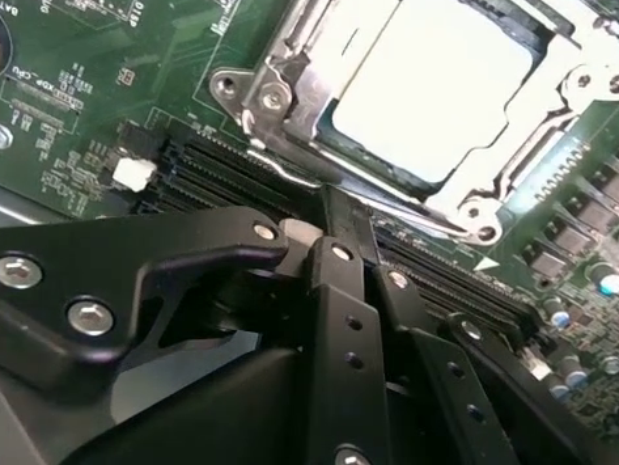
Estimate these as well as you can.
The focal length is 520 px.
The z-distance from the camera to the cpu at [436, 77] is 13.9 cm.
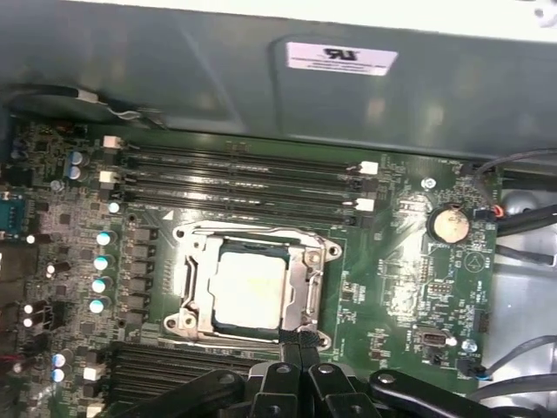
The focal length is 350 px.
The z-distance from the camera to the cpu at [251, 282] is 20.5 cm.
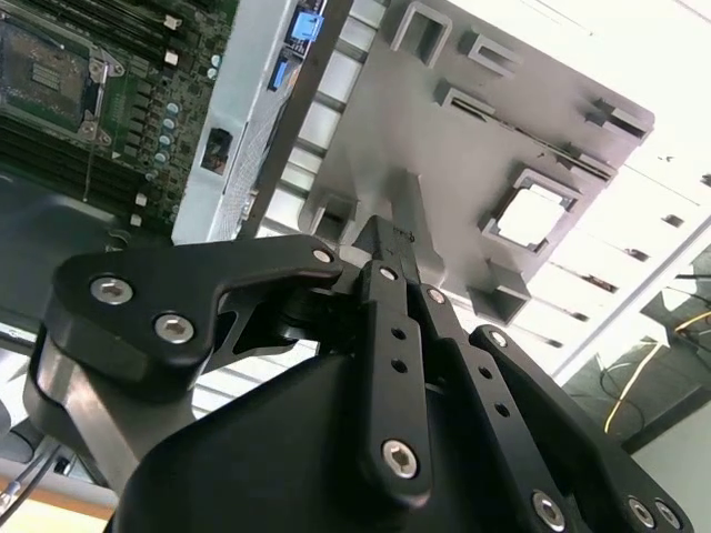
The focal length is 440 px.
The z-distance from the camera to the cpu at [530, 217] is 35.8 cm.
